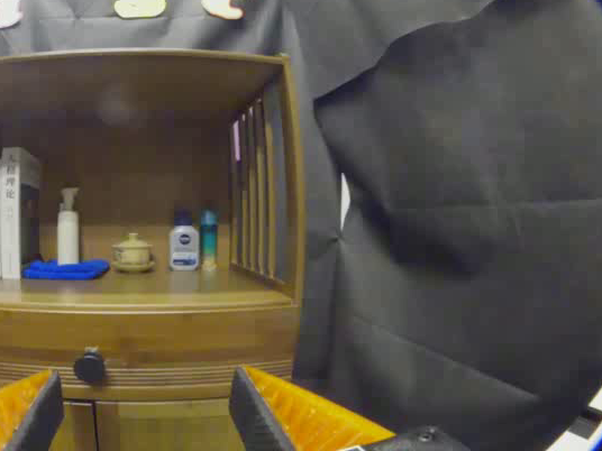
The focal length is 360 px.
1. Which one is closer to the lens, point x=117, y=191 or the dark round knob @ x=90, y=367, in this image?
the dark round knob @ x=90, y=367
2. Which one is closer to the lens, the white pump bottle @ x=69, y=227 or the wooden cabinet @ x=105, y=316, in this image?
the wooden cabinet
3. Which one is closer to the lens, point x=130, y=153 or point x=133, y=350, in this image?
point x=133, y=350
4. Which one is closer to the lens, point x=217, y=224 or the small lidded cup @ x=133, y=252, in this image?
the small lidded cup @ x=133, y=252
5. Which one is closer to the lens, point x=32, y=443 or point x=330, y=187, in this image?
point x=32, y=443
6. What is the depth value of point x=331, y=445, in centimetres?
9.1 cm
7. What is the true 3D distance from the wooden cabinet @ x=105, y=316 to the white pump bottle @ x=69, y=227, in centimetres?
32.0 cm
8. In the actual world, the dark round knob @ x=90, y=367 is how far from point x=217, y=224, in centimetres?
45.6 cm
